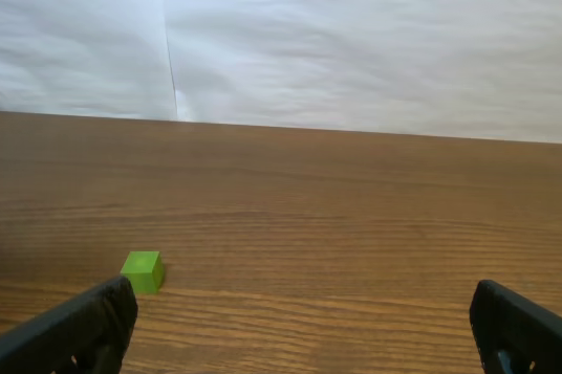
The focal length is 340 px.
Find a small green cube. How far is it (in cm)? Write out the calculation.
Position in the image: (143, 266)
Edge pixels: (121, 272), (164, 272)
Apparent size = 164 - 121 = 43 px
Physical size ≈ 3.6 cm
Distance from the camera = focal length · physical size / apparent size = 340 · 3.6 / 43 = 28.5 cm
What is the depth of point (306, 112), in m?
0.62
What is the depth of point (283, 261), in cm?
34.6
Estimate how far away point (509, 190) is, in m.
0.49
